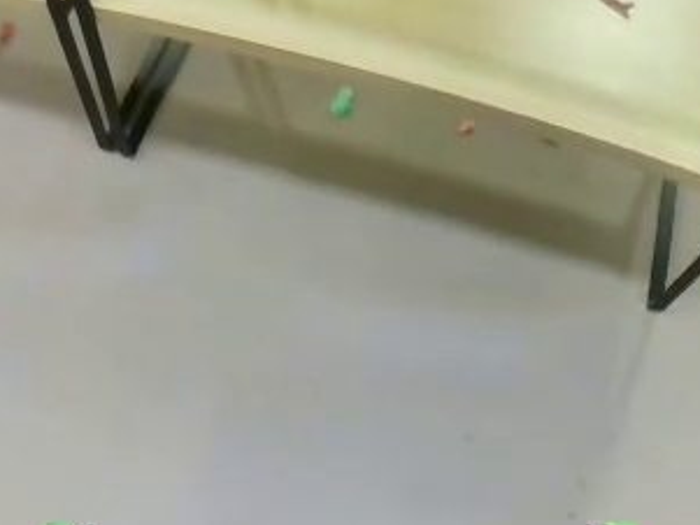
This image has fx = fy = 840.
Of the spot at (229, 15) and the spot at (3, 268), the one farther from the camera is the spot at (3, 268).
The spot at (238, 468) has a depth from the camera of 509 millimetres.
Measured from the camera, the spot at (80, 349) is 534 millimetres away.
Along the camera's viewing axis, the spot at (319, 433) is 521 millimetres out.
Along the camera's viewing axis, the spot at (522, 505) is 508 millimetres out.
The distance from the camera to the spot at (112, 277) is 556 millimetres.
